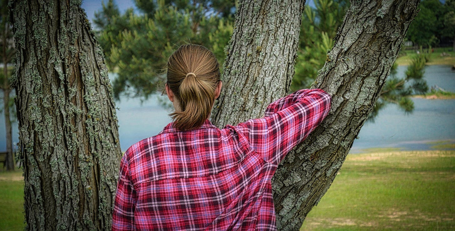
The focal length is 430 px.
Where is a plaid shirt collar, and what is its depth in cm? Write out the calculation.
Location: (174, 129)
Edges: (158, 133), (214, 125)
Apparent span = √((214 - 158)² + (133 - 125)²) = 57 px
Real span ≈ 17.0 cm
Distance = focal length · real span / apparent span = 430 · 17.0 / 57 = 128.2 cm
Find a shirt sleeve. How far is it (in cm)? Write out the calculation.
Location: (287, 123)
Edges: (253, 148), (327, 93)
Apparent span = √((327 - 253)² + (148 - 93)²) = 92 px
Real span ≈ 28.0 cm
Distance = focal length · real span / apparent span = 430 · 28.0 / 92 = 130.9 cm
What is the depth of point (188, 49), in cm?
128.3
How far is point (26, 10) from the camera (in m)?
1.669
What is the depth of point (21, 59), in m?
1.686
